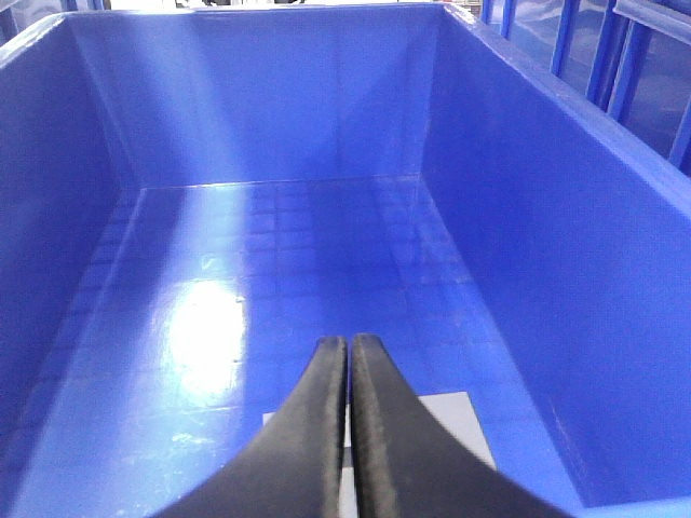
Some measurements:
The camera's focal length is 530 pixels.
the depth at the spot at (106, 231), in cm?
48.5 centimetres
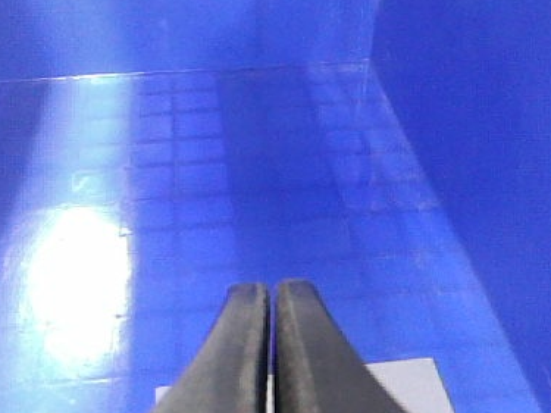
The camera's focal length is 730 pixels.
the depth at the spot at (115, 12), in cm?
51.5 centimetres
